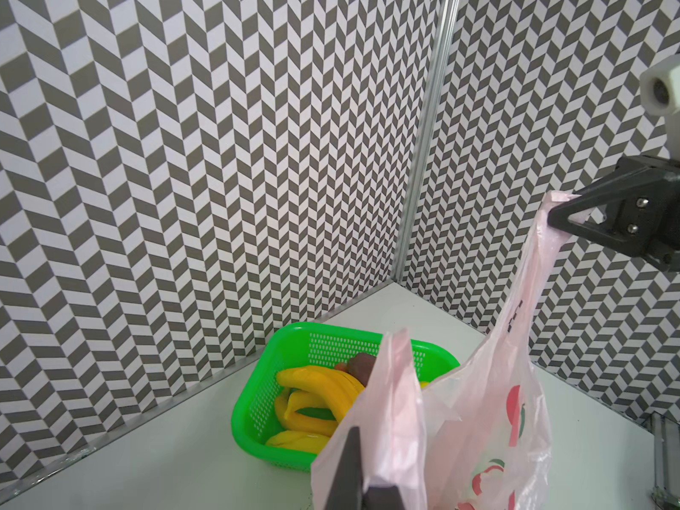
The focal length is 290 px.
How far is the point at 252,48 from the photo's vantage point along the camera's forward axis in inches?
17.81

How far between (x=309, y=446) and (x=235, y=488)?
12.4 cm

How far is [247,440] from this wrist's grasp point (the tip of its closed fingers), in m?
0.380

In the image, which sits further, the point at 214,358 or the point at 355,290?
the point at 355,290

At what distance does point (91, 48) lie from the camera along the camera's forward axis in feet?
1.134

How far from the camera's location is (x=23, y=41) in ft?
1.037

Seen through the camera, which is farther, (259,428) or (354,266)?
(354,266)

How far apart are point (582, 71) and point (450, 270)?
503mm

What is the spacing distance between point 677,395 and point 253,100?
0.995m

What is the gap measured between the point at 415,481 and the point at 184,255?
50.0 centimetres

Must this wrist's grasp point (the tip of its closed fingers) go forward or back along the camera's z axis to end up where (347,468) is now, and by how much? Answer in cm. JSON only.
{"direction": "back", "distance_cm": 2.2}

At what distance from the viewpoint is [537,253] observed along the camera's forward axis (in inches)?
9.44

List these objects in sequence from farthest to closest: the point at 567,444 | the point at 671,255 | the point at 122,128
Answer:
the point at 567,444, the point at 122,128, the point at 671,255

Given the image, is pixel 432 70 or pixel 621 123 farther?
pixel 432 70

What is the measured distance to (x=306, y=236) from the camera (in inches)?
25.89

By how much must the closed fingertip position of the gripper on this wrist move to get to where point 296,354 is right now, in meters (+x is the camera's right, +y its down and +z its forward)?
(-0.092, 0.138, 0.490)

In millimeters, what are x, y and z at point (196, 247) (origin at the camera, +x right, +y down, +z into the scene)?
(-238, -7, 494)

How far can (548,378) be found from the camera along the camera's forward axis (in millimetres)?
633

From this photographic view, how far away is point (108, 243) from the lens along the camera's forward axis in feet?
1.349

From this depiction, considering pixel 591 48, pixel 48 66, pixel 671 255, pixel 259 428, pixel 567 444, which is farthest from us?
pixel 591 48

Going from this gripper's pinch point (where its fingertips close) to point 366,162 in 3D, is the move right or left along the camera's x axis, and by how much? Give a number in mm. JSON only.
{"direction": "right", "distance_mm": 67}

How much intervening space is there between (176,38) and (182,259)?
0.282 m

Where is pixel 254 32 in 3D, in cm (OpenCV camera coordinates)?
(-12.1, -29.9, 44.7)

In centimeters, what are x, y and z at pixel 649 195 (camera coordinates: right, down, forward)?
(23.5, -4.3, 20.6)

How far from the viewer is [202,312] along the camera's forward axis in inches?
21.37

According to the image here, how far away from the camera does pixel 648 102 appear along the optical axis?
0.669ft

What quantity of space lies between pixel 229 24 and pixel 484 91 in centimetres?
56.2
